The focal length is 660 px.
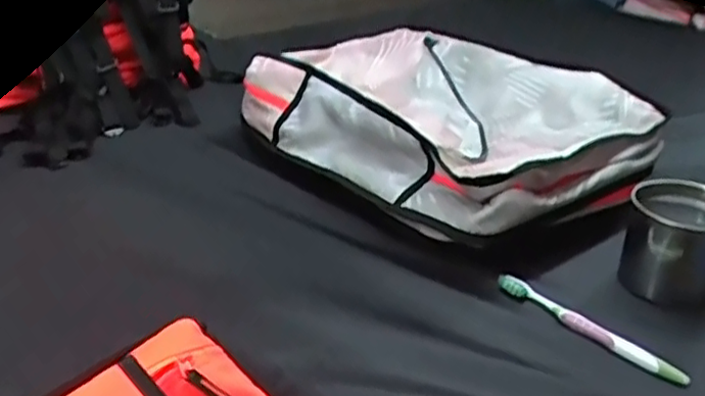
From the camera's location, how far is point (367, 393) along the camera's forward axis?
52.6cm

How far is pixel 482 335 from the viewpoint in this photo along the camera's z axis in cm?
58.7

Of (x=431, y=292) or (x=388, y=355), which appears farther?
(x=431, y=292)

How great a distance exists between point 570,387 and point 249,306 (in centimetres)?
30.5

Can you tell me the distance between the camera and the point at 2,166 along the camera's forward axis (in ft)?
2.907

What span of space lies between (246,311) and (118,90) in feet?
1.736

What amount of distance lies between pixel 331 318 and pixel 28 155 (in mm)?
539

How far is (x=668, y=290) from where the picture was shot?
2.120ft

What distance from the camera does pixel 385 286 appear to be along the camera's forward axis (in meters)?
0.656

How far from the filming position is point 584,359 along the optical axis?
0.576 meters

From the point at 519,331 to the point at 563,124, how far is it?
39.4cm

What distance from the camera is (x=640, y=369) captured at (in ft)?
1.842

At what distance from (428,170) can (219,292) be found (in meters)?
0.258

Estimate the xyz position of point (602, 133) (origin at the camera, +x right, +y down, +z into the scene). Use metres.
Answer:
(0.321, -0.083, 0.845)

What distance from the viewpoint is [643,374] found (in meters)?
0.558

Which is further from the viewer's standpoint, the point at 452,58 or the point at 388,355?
the point at 452,58

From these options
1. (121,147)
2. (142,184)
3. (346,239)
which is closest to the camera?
(346,239)

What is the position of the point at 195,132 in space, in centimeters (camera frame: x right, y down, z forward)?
(-23.5, -9.9, 98.6)

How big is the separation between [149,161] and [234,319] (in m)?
0.352

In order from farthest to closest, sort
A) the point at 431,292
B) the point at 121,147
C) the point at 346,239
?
1. the point at 121,147
2. the point at 346,239
3. the point at 431,292

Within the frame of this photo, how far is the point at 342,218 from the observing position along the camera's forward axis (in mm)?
779

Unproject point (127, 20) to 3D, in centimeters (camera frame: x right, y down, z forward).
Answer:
(-35.3, -27.8, 103.2)

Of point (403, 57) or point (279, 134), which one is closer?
point (279, 134)
